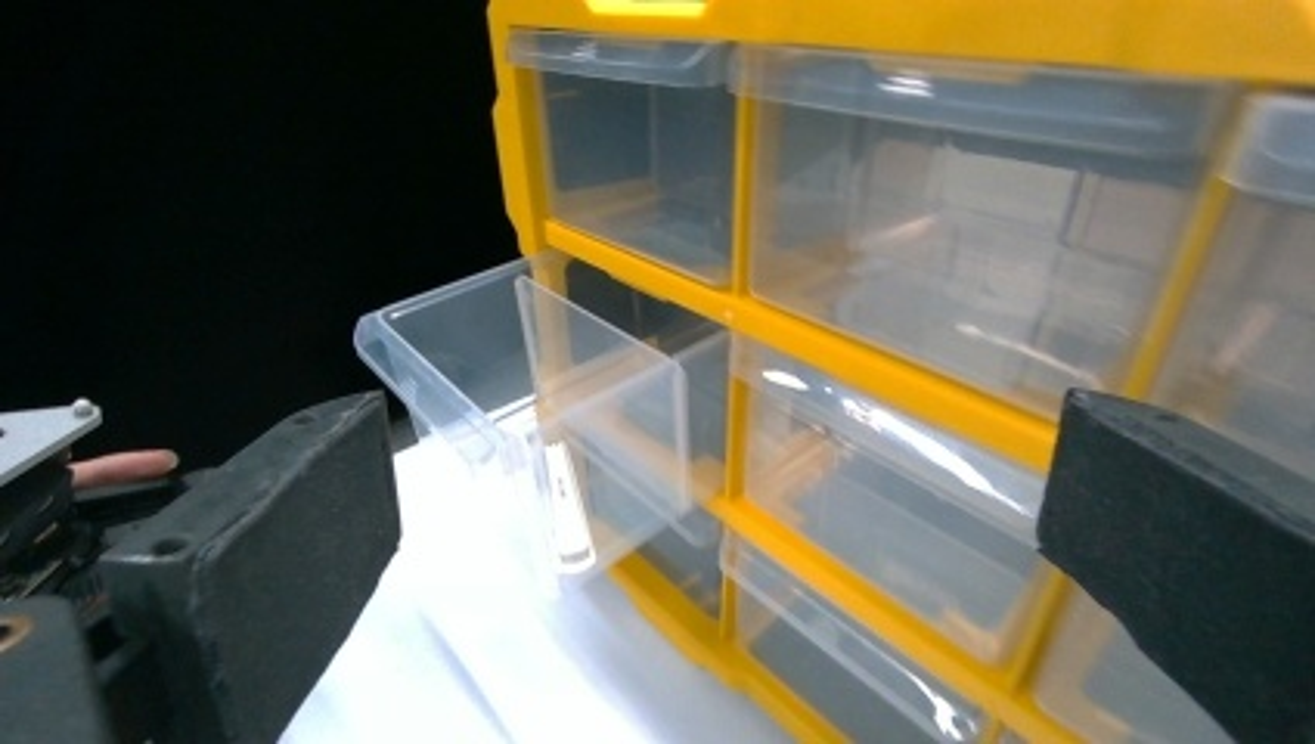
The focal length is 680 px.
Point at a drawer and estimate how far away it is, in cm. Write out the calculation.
Location: (900, 500)
Edge pixels: (751, 443), (1030, 577)
Size in pixels = √((1030 - 751)² + (577 - 443)²) = 310 px
True size ≈ 10.6 cm
Distance = focal length · true size / size in pixels = 680 · 10.6 / 310 = 23.3 cm
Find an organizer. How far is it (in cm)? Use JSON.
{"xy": [888, 215], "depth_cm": 19.0}
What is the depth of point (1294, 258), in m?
0.132
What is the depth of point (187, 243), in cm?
65.8
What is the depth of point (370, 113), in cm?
71.1
